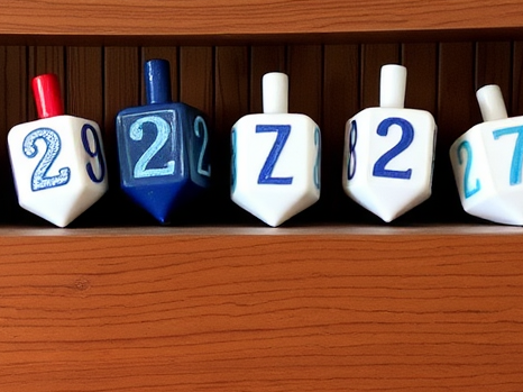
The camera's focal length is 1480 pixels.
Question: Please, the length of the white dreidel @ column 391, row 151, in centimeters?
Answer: 14.4 cm

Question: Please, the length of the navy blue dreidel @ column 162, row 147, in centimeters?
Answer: 15.0 cm

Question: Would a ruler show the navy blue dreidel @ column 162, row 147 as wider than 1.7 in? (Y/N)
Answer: Y

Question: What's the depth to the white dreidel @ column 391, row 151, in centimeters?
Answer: 137.1 cm

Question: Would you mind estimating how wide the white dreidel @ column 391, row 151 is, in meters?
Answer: 0.081 m

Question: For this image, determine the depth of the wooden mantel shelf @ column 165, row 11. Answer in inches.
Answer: 52.6 in

